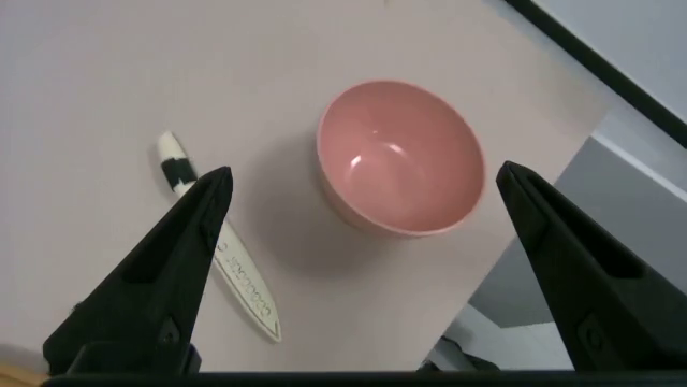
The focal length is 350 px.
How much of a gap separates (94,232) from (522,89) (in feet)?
1.662

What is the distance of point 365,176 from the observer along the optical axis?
341 millimetres

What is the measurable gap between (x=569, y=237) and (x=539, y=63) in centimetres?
51.2

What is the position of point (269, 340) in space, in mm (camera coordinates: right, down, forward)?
(-55, 107, 262)

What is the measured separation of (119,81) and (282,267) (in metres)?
0.245

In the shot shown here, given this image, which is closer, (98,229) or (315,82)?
(98,229)

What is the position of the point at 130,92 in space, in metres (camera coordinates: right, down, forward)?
(-0.205, -0.101, 0.334)

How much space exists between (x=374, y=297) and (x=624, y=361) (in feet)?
0.755

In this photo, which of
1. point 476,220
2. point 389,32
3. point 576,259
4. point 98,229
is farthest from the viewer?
point 389,32

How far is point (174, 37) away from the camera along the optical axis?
37.8cm

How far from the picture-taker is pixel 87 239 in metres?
0.268

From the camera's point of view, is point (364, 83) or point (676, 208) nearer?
point (364, 83)

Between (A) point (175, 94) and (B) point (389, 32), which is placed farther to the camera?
(B) point (389, 32)

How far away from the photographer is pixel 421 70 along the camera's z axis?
438mm

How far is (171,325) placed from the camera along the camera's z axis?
0.258 ft

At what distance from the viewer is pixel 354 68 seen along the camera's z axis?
16.33 inches

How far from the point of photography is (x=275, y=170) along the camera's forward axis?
0.329 metres

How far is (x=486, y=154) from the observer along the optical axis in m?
0.397

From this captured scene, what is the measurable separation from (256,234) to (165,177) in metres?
0.094

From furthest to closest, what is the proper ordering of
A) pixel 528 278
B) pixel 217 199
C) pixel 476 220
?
pixel 528 278 → pixel 476 220 → pixel 217 199

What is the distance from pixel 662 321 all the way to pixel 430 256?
0.257m

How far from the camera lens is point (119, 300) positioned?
2.89 inches

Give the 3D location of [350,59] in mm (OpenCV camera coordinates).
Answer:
(9, -167, 420)
